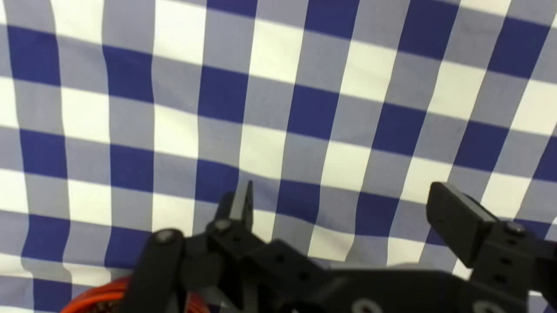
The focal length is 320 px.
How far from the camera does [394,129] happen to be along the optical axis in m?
0.293

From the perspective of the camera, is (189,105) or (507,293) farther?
(189,105)

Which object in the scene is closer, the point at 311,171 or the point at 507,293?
the point at 507,293

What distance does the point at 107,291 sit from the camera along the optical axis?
29.1cm

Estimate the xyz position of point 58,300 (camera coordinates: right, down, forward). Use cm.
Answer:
(-24.9, 16.0, 35.8)

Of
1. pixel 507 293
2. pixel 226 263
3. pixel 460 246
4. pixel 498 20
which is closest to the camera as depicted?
pixel 507 293

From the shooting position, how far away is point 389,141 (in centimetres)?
29.7

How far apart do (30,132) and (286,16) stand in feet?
0.830

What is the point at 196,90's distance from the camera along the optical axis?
280mm

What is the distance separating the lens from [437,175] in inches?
12.13

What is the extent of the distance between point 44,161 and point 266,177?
0.210 metres

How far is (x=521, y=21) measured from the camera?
262mm

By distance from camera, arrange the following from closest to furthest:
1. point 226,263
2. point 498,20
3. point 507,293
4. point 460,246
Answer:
1. point 507,293
2. point 226,263
3. point 460,246
4. point 498,20

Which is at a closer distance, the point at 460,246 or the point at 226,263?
the point at 226,263

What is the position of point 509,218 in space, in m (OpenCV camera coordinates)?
(0.233, 0.062, 0.324)

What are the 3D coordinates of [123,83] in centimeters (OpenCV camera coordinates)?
(-13.6, -6.5, 27.8)

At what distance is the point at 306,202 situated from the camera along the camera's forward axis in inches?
12.49

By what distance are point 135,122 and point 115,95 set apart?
28 millimetres

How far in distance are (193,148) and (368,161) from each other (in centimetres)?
16.5

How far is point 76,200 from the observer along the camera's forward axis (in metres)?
0.316

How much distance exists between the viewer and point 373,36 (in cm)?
26.6

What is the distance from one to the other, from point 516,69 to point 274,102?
0.210m

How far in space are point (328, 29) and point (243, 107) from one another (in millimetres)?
97
